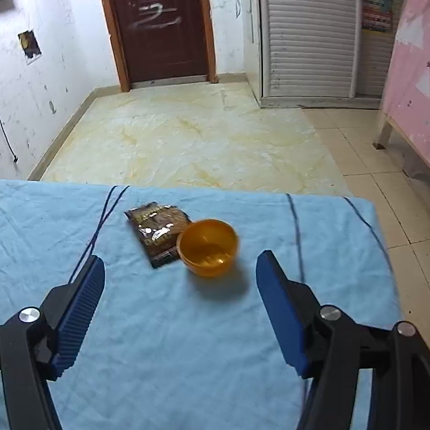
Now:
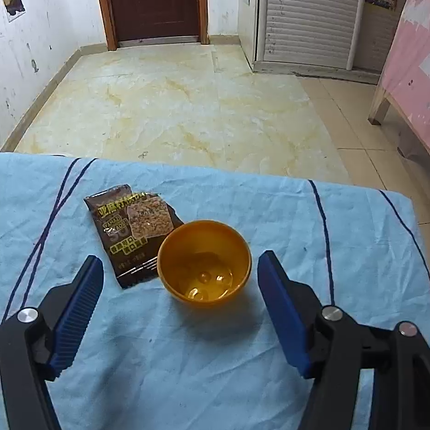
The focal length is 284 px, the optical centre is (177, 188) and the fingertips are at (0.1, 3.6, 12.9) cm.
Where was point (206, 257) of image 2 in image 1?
[211, 246]
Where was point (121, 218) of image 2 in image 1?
[152, 222]
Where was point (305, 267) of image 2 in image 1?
[281, 251]
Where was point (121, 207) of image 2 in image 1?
[152, 215]
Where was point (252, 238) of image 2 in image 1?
[242, 233]
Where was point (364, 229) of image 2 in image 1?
[329, 224]
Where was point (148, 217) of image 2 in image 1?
[170, 221]
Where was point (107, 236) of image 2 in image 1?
[142, 235]
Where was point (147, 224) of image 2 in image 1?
[170, 225]
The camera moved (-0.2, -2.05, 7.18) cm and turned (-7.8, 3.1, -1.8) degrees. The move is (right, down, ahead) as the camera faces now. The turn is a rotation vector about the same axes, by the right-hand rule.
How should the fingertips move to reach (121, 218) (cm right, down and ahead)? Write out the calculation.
In image 1: (152, 222)
Lens distortion: small
With the camera's turn undone = (152, 222) rotated by (7.8, -3.1, 1.8) degrees = (136, 182)
Shift in y = 182 - 218 = -36 px
Pixels from centre = 182 - 188 = -6 px
Depth = (focal length * move down - pixels from centre * move ahead) / shift = (284 * (-2.05) - (-6) * 7.18) / (-36) = (-582.2 - (-43.08)) / (-36) = -539.12 / (-36) = 15.0 cm
Right of the camera = (x - centre x) * depth / focal length = (121 - 177) * 15.0 / 284 = -3.0 cm
Down from the camera = (y - centre y) * depth / focal length = (218 - 188) * 15.0 / 284 = 1.6 cm
From the fingertips = (right, down, depth) - fingertips = (-3.0, 1.6, 15.0) - (0.1, 3.6, 12.9) = (-3.1, -2.0, 2.1) cm
Between the fingers? no
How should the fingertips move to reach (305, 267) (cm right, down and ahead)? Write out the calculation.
In image 1: (281, 251)
Lens distortion: large, but it mostly cancels out here
With the camera's turn undone = (281, 251) rotated by (7.8, -3.1, 1.8) degrees = (261, 213)
Shift in y = 213 - 267 = -54 px
Pixels from centre = 213 - 188 = 25 px
Depth = (focal length * move down - pixels from centre * move ahead) / shift = (284 * (-2.05) - 25 * 7.18) / (-54) = (-582.2 - 179.5) / (-54) = -761.7 / (-54) = 14.1 cm
Right of the camera ≈ 7.1 cm
Down from the camera ≈ 4.4 cm
From the fingertips = (right, down, depth) - fingertips = (7.1, 4.4, 14.1) - (0.1, 3.6, 12.9) = (7.0, 0.8, 1.2) cm
Between the fingers? no
